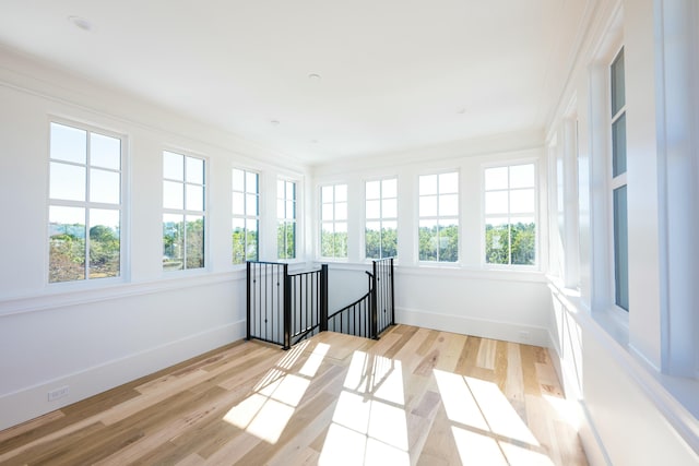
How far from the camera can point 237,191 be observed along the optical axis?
164 inches

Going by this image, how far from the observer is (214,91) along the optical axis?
9.15 feet

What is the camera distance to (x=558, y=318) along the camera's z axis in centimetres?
296

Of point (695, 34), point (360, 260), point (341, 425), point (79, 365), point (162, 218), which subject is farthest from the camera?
point (360, 260)

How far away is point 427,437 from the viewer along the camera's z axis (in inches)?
80.4

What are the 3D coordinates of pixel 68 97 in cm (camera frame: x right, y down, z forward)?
(-240, -116, 254)

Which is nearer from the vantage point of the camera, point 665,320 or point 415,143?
point 665,320

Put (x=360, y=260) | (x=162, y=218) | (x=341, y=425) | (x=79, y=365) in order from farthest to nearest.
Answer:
1. (x=360, y=260)
2. (x=162, y=218)
3. (x=79, y=365)
4. (x=341, y=425)

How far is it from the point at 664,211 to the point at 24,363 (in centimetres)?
395

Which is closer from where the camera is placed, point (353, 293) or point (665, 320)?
point (665, 320)

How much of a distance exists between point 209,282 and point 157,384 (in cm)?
120

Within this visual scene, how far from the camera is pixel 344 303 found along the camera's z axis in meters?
5.21

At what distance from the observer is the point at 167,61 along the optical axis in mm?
2318

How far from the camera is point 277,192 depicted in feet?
15.9

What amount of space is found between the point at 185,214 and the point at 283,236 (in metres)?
1.75

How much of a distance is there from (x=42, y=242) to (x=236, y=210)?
201cm

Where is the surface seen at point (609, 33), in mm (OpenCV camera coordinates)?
(1398, -1072, 1597)

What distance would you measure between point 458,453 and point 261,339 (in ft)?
9.13

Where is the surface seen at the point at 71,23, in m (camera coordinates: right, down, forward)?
(-1.79, -1.35, 1.91)

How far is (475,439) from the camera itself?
2025mm

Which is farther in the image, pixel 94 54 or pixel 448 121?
pixel 448 121

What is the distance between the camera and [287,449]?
1943mm

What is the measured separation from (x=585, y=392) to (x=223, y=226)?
12.9 ft
